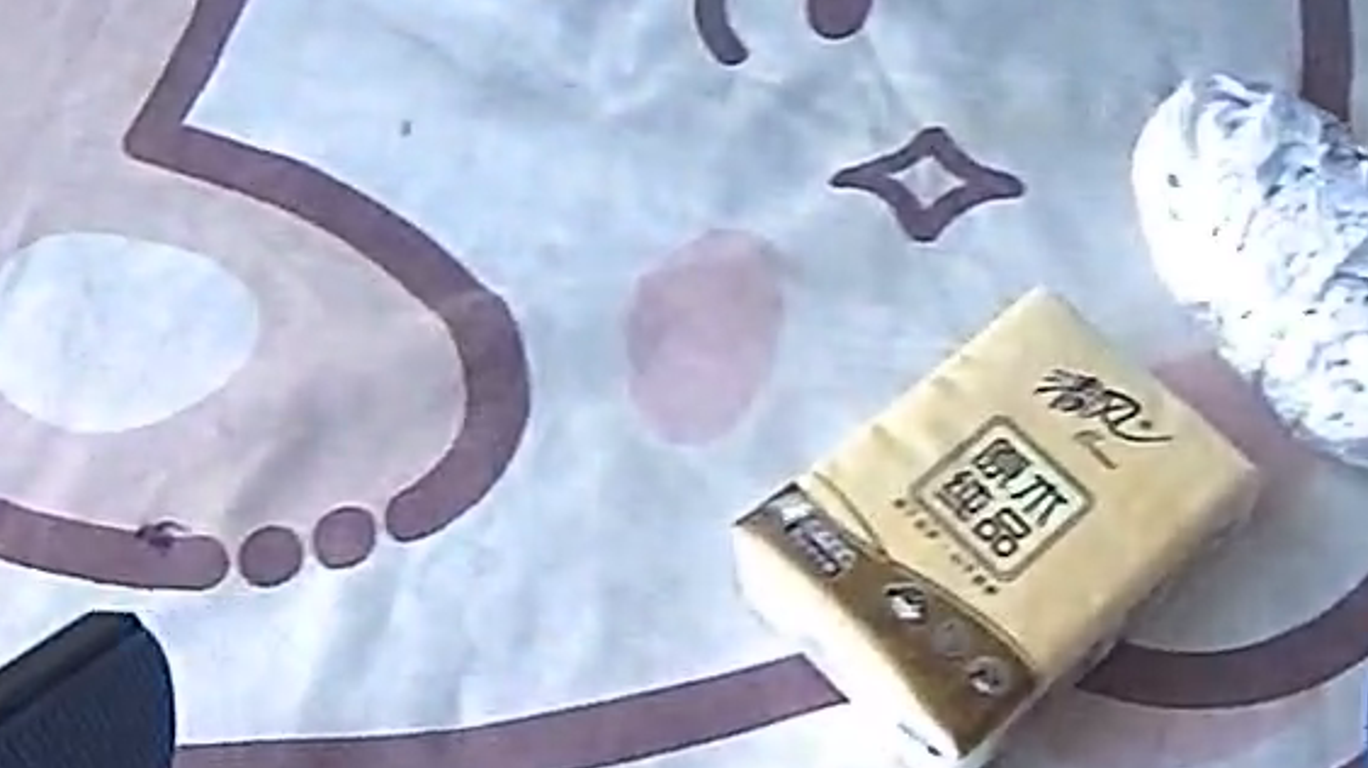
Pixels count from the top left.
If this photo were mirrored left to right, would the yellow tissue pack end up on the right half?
no
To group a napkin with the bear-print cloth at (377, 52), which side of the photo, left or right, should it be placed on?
left
